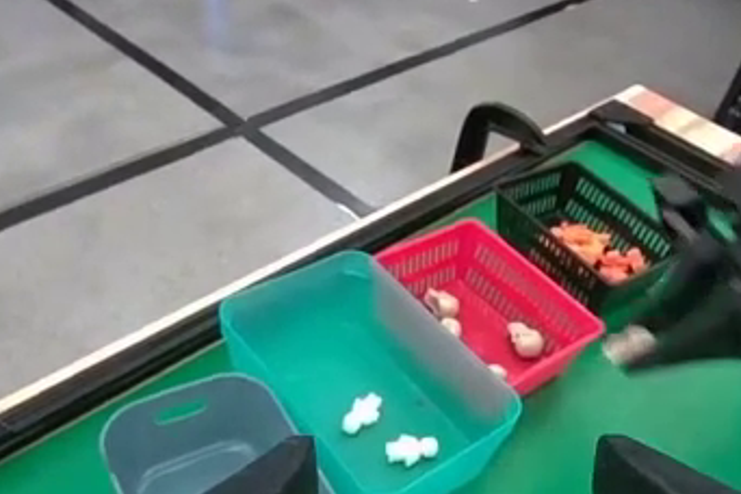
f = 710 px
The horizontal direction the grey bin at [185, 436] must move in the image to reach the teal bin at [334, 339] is right.
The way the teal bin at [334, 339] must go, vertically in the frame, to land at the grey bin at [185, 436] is down.
